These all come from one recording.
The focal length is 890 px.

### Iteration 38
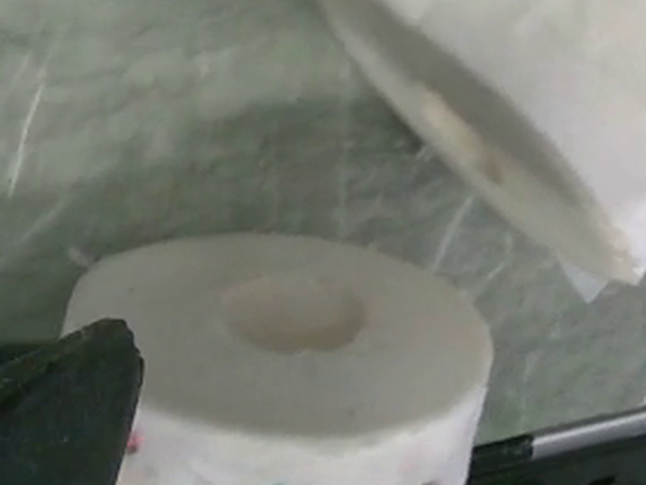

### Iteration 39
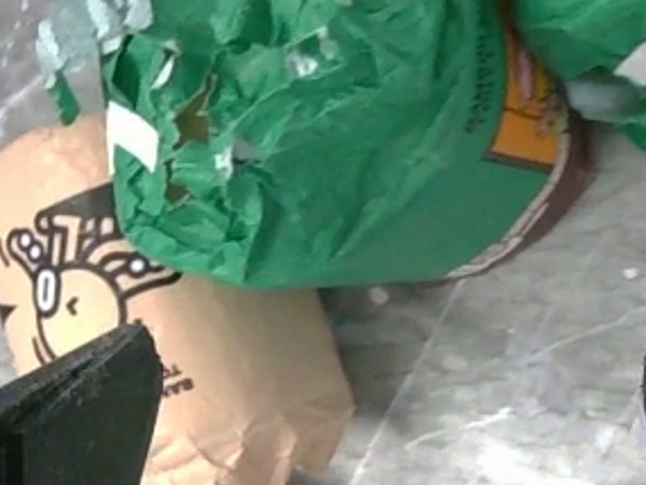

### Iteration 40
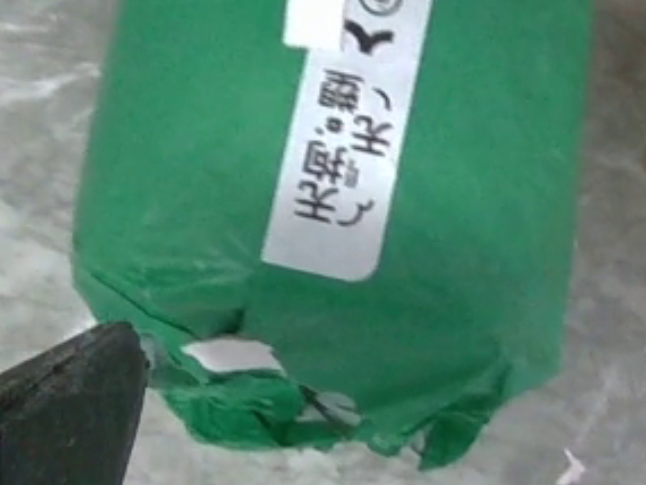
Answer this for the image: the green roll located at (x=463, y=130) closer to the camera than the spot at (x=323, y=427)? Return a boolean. True
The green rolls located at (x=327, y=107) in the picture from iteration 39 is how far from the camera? 0.186 m
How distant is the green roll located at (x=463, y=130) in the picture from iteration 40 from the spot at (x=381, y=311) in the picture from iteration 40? 0.036 m
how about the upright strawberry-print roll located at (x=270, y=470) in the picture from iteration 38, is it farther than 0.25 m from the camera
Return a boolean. False
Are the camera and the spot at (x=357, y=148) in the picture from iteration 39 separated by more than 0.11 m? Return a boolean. True
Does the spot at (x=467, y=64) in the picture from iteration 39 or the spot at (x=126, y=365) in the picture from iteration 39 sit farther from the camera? The spot at (x=467, y=64) in the picture from iteration 39
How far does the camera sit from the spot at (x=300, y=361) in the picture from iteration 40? 0.163 m
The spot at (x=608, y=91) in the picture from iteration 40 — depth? 0.276 m
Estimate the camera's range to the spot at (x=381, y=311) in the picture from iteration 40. 0.156 m
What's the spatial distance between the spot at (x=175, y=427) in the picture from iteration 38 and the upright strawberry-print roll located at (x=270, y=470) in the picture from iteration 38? 0.021 m
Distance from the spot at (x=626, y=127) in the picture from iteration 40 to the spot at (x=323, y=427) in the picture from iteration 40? 0.136 m
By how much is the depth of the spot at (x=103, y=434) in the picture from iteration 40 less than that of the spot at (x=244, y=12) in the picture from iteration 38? 0.114 m
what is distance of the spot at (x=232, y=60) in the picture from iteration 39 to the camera 0.225 m
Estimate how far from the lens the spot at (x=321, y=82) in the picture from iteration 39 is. 0.183 m
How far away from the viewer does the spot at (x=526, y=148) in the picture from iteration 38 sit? 0.187 m
